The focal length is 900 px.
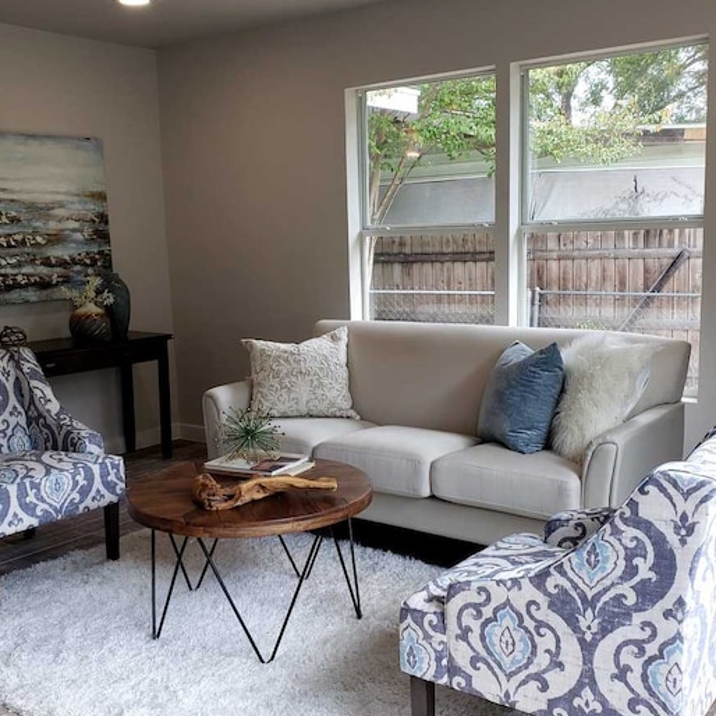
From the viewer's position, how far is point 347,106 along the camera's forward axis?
483 centimetres

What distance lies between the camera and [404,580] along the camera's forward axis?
10.9ft

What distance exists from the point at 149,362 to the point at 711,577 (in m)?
4.41

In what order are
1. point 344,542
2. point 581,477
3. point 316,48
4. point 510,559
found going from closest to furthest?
point 510,559 < point 581,477 < point 344,542 < point 316,48

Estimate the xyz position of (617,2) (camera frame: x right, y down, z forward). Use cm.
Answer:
(112, -154, 392)

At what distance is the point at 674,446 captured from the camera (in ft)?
11.5

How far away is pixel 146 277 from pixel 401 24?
222cm

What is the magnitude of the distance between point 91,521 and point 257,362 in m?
1.07

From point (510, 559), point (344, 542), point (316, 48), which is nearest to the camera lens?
point (510, 559)

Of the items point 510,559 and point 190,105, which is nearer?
point 510,559

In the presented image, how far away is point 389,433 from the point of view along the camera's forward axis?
374 centimetres

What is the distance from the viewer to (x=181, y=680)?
261cm

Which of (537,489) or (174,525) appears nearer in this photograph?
(174,525)

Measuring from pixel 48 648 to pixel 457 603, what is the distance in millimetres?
1505

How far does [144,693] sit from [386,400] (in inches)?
75.2

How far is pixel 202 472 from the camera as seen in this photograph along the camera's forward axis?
318cm

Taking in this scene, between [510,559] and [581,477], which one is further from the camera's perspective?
[581,477]

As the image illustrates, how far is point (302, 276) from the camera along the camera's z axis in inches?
202

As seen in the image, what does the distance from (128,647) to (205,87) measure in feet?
11.8

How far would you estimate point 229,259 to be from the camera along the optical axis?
5435mm

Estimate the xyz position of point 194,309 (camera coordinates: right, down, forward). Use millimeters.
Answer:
(-1042, -306, 5672)

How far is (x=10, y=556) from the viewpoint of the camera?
371 cm

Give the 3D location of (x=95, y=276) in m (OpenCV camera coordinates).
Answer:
(-1.54, -0.48, 5.20)
